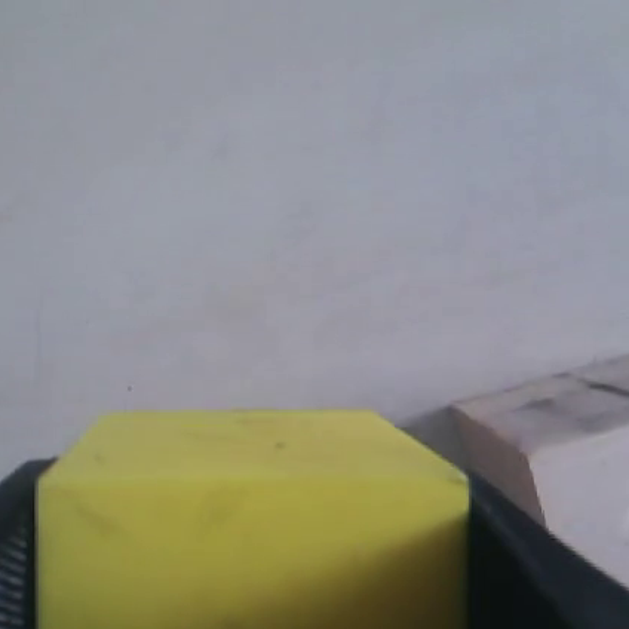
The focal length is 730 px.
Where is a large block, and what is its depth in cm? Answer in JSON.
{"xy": [241, 560], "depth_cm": 10.0}
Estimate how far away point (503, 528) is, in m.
0.094
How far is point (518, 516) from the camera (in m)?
0.099
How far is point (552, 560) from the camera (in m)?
0.088
